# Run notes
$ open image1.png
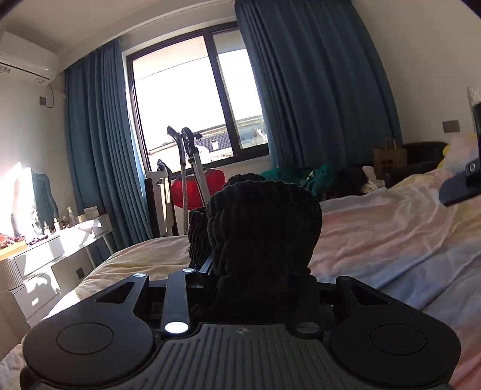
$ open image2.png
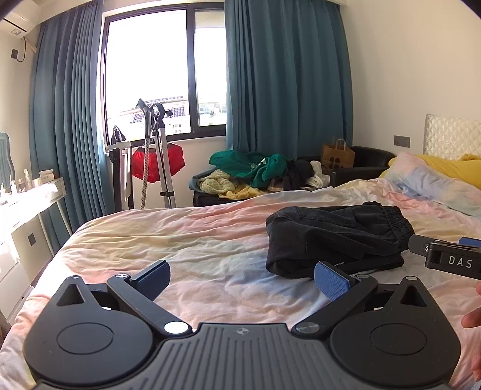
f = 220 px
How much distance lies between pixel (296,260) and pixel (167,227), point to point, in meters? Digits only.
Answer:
0.41
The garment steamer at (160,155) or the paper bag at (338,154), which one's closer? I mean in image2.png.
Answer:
garment steamer
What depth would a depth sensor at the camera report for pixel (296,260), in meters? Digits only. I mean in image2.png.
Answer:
0.44
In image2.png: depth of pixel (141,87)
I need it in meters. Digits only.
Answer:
1.73
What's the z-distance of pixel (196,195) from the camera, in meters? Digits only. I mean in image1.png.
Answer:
1.42
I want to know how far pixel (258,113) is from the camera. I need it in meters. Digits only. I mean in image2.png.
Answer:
1.78
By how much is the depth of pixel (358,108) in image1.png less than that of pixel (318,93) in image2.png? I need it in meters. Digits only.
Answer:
0.25
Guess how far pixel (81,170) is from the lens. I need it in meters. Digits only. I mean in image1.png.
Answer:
1.75
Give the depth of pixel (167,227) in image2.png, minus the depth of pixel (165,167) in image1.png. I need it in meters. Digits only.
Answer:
-1.33
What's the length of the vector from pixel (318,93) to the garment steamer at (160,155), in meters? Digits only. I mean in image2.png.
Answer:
1.55
